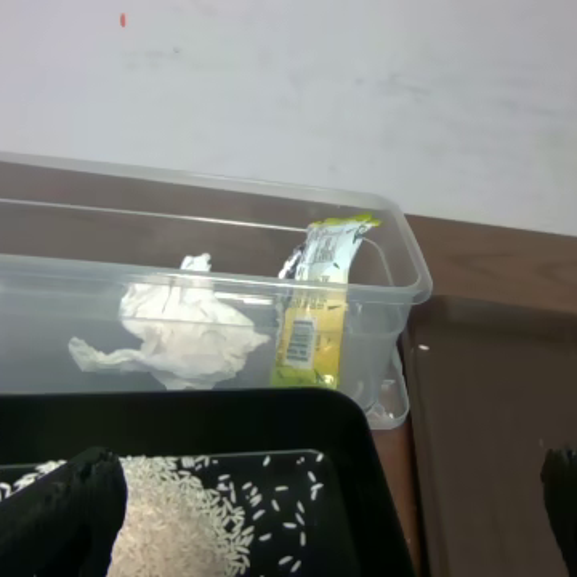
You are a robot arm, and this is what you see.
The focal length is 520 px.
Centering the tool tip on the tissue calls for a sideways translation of 7.1 cm to the left.
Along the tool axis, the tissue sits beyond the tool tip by 17.5 cm.
